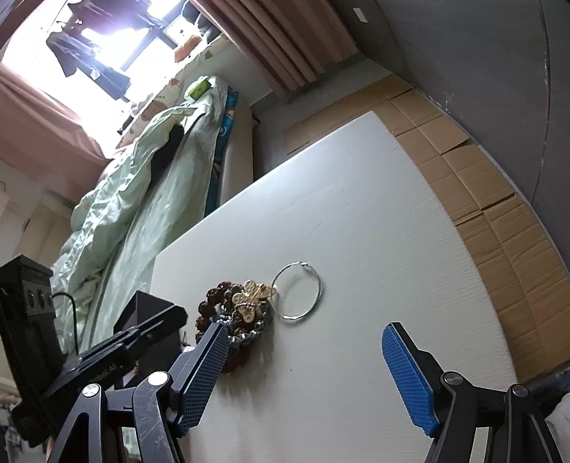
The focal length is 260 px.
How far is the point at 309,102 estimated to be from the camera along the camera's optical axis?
4.484 ft

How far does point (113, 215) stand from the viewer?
709 mm

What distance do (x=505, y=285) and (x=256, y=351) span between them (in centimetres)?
55.9

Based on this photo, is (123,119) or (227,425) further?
(123,119)

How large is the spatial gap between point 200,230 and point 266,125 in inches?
51.61

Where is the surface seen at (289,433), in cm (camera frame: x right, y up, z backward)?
(0.1, -15.1, -15.0)

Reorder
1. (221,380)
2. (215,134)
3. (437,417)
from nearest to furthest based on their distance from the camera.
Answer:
(437,417) < (221,380) < (215,134)

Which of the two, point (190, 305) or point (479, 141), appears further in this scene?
point (479, 141)

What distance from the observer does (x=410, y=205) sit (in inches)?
7.30

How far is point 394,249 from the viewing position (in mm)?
178

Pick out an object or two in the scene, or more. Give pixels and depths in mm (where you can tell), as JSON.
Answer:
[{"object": "pale green quilt", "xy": [134, 190], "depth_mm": 721}, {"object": "thin silver hoop", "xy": [297, 290]}, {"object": "white table", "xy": [361, 232], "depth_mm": 204}]

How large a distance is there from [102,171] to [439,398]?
2.290 metres

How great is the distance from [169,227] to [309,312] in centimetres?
44.3

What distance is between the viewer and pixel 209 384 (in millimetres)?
82

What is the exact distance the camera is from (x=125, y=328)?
12.29 inches

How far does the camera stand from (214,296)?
0.262 m

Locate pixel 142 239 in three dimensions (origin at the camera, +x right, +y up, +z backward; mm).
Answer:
(-358, -10, -573)

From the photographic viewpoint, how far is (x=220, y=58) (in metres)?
1.322
